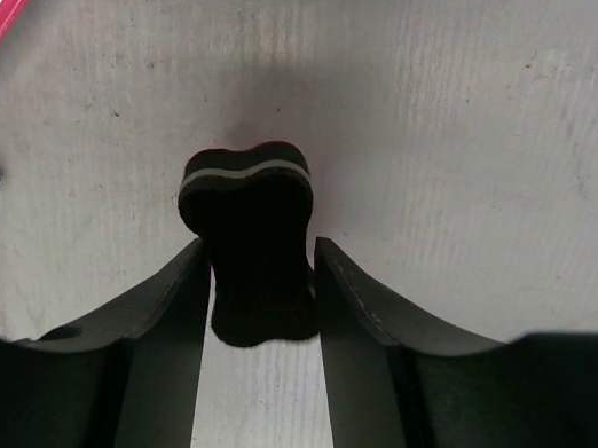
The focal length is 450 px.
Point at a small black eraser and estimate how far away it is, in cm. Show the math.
Pixel: (248, 226)
Endpoints: (239, 152), (263, 342)
Apparent size = √((263 - 239)² + (342 - 152)²) = 192 px
Physical size ≈ 6.1 cm
Depth = focal length × physical size / apparent size = 450 × 6.1 / 192 = 14.3 cm
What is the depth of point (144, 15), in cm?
15.7
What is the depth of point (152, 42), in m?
0.160
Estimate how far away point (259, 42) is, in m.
0.155
